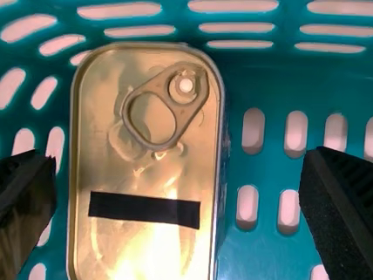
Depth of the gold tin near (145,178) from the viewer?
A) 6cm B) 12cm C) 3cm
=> B
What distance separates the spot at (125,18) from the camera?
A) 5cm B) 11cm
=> B
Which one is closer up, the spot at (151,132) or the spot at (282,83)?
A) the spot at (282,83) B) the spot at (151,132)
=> B
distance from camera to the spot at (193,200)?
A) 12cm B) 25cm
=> A
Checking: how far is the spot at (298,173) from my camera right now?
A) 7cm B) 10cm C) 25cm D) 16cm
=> D
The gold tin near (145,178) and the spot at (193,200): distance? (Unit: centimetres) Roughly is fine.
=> 2cm.
